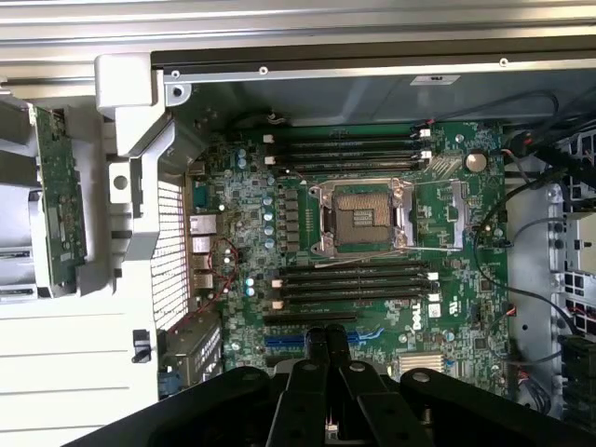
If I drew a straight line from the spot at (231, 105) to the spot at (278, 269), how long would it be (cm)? They're about 15.1 cm apart.
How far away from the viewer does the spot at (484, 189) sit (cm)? About 35.8 cm from the camera.
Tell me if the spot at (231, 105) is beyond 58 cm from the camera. no
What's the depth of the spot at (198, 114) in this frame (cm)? 27.2 cm.
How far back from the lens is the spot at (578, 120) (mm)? About 322 mm.
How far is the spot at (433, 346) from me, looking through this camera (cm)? Somewhere near 36.2 cm.
